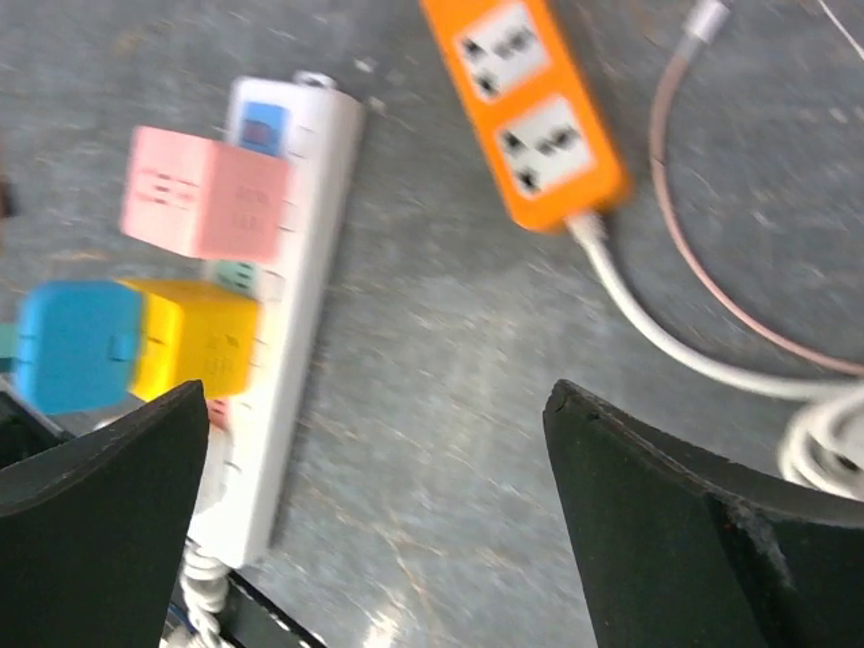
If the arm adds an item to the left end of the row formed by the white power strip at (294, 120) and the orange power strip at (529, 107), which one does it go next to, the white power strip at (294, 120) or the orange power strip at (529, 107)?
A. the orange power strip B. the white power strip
B
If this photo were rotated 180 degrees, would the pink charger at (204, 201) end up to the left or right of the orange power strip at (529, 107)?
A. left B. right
B
